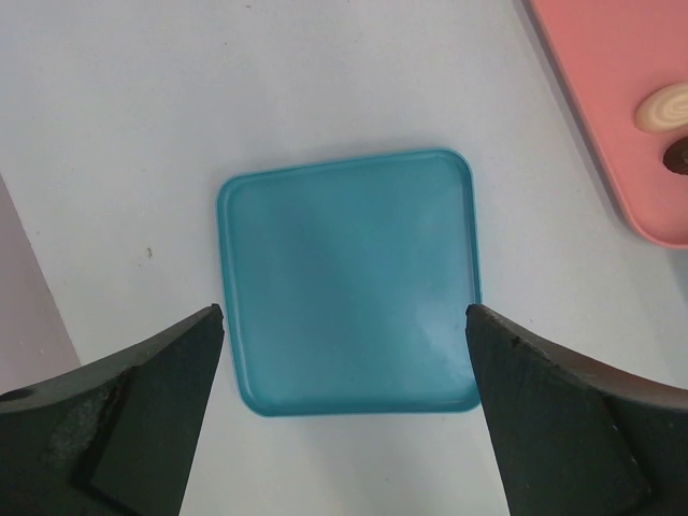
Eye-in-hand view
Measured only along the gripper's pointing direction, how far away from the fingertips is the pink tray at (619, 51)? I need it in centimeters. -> About 18.7 centimeters, forward only.
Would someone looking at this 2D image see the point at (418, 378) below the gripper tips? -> Yes.
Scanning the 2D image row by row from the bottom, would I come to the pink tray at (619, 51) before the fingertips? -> No.
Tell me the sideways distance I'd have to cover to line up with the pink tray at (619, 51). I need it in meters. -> It comes to 0.174 meters to the right.
